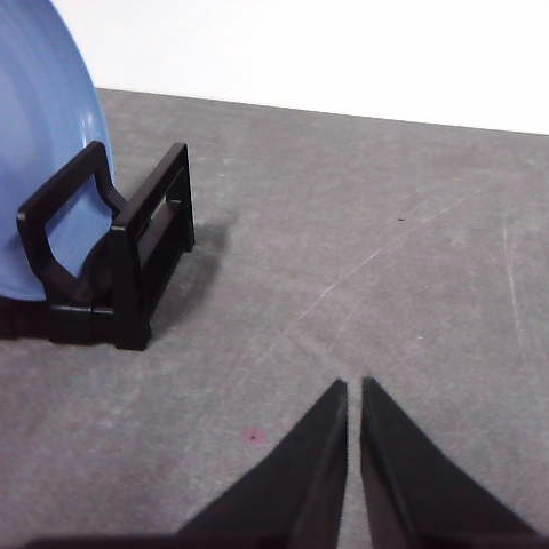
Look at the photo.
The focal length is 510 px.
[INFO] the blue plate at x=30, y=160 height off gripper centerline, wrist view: 20mm up
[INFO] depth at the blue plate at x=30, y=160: 324mm
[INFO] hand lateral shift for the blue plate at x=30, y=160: 202mm to the left
